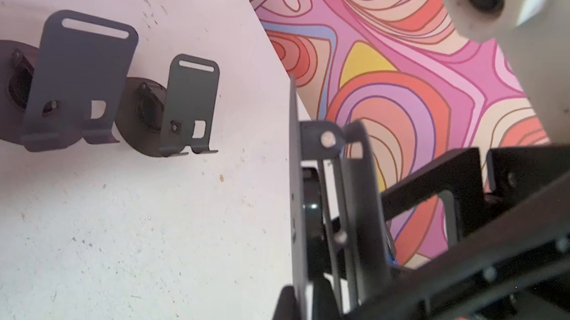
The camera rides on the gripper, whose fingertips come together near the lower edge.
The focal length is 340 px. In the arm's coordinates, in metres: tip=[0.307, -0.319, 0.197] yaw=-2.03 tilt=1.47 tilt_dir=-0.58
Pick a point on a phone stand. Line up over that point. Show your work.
Phone stand: at (296, 183)
Where the gripper would land: (292, 306)
Offset right in the image ≈ -0.015 m
Offset up in the image ≈ 0.025 m
Image right, in the arm's axes = (cos(yaw), sin(yaw)) = (cos(-2.03), sin(-2.03)) = (-0.443, -0.896)
Image up, in the arm's axes = (-sin(yaw), cos(yaw)) = (0.896, -0.443)
Move = offset right * image right + offset up * image up = -0.015 * (-0.443, -0.896) + 0.025 * (0.896, -0.443) = (0.029, 0.002) m
Target = tip + move = (0.307, -0.319) + (0.029, 0.002) = (0.336, -0.317) m
Length of the move = sqrt(0.029^2 + 0.002^2) = 0.029 m
Lined up before moving (within 0.02 m)? 0.029 >= 0.02, so no
